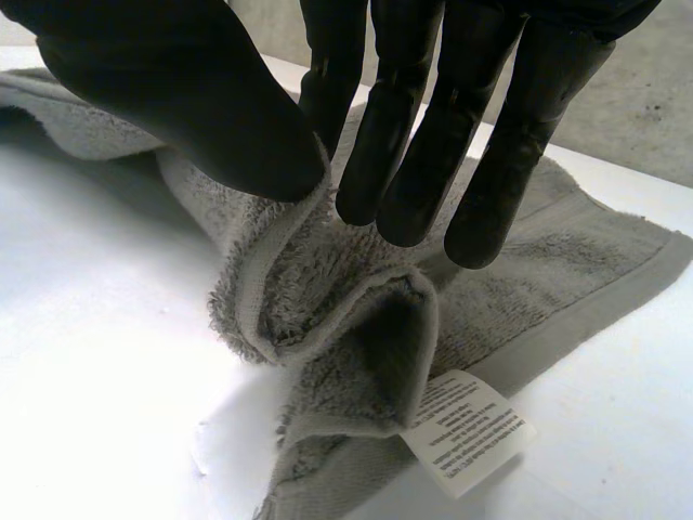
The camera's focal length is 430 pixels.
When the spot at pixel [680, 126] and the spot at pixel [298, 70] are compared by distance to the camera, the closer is the spot at pixel [680, 126].
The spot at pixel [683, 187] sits 52.2 centimeters from the camera.
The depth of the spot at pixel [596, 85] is 54.8 centimeters.
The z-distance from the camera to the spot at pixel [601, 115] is 55.6 centimeters.
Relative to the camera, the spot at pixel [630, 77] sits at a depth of 52.4 centimeters.
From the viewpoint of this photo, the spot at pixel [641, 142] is 54.1 centimeters away.
